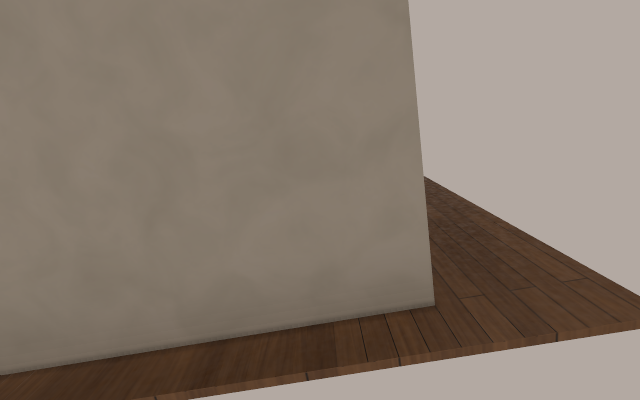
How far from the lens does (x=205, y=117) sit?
1.427m

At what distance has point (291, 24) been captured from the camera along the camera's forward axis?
1334 mm

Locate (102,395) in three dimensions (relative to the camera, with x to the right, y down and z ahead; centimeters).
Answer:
(-102.9, 92.5, 149.1)

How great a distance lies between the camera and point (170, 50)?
1.352 meters

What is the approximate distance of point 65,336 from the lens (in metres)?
1.712

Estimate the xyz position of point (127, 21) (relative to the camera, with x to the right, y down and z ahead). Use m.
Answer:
(-0.806, -0.747, 1.320)

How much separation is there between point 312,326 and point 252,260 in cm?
49.4

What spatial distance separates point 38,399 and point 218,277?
102.6cm

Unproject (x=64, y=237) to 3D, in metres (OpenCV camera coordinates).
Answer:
(-1.268, 0.186, 1.564)

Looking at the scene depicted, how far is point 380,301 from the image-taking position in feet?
5.553

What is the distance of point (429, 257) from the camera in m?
1.630

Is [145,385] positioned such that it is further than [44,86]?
Yes

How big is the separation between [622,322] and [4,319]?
301.8 centimetres

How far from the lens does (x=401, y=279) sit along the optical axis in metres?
1.660

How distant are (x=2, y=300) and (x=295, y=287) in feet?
5.028

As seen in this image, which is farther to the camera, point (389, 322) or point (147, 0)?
point (389, 322)

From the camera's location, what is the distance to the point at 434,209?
310.7cm

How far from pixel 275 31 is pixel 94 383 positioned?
1901 millimetres

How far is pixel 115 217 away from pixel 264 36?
1111 mm

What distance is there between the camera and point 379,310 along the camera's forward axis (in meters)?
1.707
